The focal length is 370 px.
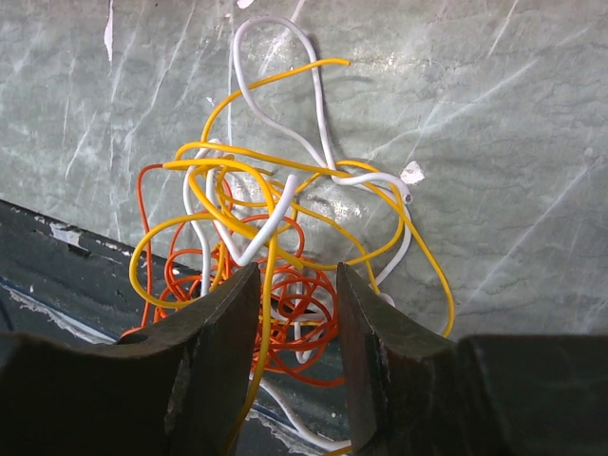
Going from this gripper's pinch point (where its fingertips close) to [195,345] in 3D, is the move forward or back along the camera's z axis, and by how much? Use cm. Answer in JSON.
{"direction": "back", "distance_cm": 7.7}

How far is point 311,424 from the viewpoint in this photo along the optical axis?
0.19 m

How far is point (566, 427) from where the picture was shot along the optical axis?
0.095 feet

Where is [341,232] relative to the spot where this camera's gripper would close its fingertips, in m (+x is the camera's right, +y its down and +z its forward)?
(0.019, -0.016, 0.015)

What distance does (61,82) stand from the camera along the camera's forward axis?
22.2 centimetres

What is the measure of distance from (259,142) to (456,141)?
86 millimetres

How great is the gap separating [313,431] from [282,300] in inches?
2.85

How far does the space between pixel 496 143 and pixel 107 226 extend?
0.22 m

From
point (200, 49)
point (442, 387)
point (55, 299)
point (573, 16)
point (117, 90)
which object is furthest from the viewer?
point (55, 299)

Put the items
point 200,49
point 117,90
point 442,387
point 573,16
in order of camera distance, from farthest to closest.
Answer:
point 117,90 → point 200,49 → point 573,16 → point 442,387

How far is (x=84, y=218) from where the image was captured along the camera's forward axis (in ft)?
0.77

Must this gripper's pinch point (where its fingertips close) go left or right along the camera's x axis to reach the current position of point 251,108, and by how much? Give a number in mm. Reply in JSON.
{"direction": "left", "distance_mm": 22}

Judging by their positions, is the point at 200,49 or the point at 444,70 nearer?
the point at 444,70

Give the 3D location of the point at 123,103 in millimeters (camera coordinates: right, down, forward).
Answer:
(-103, -68, 204)

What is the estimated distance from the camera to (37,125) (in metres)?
0.24

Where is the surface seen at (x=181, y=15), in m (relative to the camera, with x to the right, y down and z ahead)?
(-0.063, -0.102, 0.179)

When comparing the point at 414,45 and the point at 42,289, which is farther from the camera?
the point at 42,289

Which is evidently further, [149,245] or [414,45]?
[149,245]

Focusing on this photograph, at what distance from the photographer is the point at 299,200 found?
0.562 ft

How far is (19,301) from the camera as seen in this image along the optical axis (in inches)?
10.81

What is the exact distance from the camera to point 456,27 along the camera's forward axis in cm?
13.3

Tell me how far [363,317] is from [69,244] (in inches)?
9.14

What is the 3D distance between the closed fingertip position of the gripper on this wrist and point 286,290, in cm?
2.9

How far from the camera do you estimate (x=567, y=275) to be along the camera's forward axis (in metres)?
0.13

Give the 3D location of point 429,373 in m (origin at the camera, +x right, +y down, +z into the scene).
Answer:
(0.014, 0.017, 0.043)

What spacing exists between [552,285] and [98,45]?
24.9 cm

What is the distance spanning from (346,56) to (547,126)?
7.9cm
